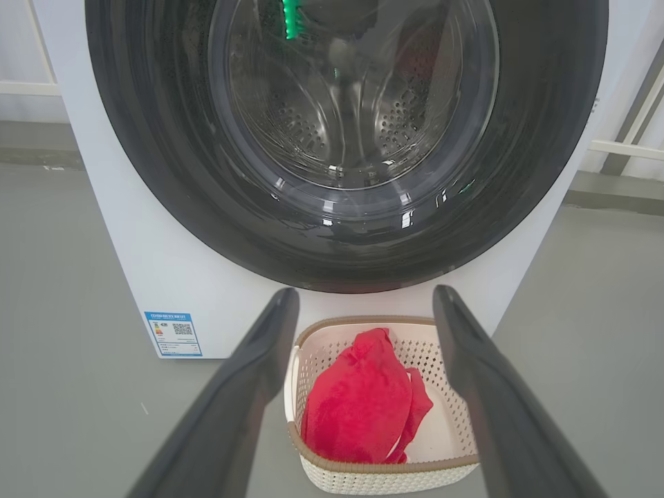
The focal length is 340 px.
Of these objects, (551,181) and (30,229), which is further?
(30,229)

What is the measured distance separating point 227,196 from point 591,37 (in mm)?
417

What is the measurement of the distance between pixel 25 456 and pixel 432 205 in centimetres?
65.9

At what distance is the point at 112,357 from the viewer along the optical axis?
1.945ft

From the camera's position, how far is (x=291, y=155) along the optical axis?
0.436 meters

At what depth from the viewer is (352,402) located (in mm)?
420

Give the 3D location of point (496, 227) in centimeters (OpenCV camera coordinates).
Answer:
(21.6, -2.8, 41.8)

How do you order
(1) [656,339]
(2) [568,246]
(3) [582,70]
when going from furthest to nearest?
1. (2) [568,246]
2. (1) [656,339]
3. (3) [582,70]

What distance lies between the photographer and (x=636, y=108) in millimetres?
1279

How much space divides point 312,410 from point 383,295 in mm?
208

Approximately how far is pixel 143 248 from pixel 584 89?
0.565 meters

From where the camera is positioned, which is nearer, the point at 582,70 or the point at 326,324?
the point at 582,70

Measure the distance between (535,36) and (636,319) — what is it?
97.8cm

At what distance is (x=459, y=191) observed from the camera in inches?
16.92

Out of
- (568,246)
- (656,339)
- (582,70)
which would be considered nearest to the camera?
(582,70)

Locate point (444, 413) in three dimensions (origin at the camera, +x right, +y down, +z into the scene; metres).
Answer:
(0.200, 0.293, 0.562)

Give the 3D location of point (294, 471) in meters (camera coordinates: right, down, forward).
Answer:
(-0.056, 0.331, 0.482)

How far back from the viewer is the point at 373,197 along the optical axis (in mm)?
461

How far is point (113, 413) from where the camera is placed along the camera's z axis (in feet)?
1.703

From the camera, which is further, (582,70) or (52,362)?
(52,362)

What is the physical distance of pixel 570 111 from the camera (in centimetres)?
33.3

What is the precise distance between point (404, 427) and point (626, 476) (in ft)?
1.543

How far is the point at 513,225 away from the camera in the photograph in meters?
0.417
